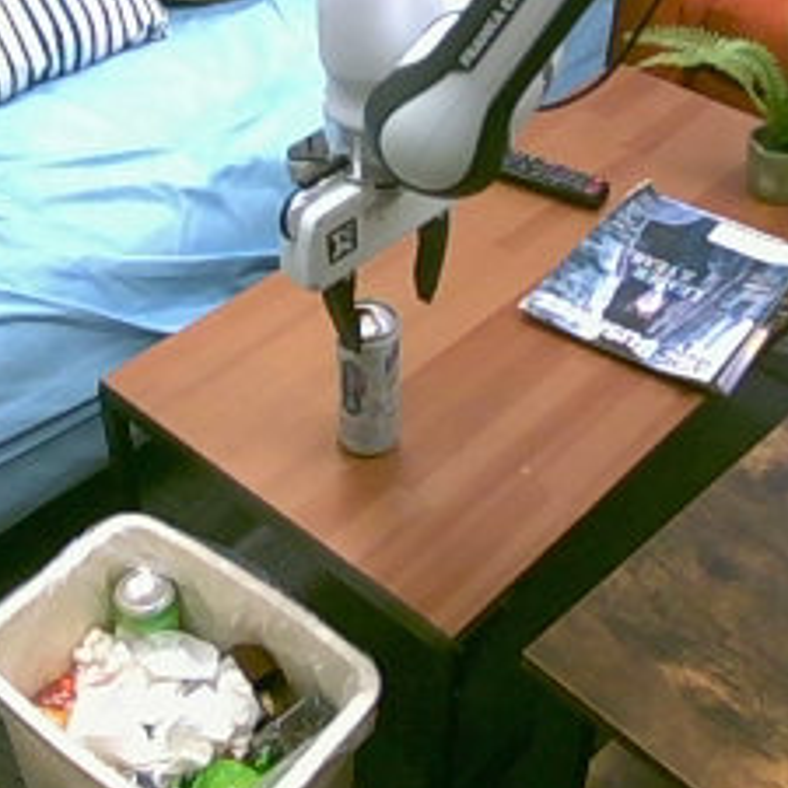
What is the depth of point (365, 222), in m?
1.077
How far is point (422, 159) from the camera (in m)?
0.902
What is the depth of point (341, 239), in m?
1.064
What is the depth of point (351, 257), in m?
1.082
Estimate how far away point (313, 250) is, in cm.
104.5
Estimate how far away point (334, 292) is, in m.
1.117
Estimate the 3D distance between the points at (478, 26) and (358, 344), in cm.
37.7
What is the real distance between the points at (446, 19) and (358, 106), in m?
0.095
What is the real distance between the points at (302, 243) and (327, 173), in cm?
5.6
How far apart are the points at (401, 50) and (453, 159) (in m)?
0.125
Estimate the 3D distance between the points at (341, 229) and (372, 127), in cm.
16.0
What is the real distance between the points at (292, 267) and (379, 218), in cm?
8.0
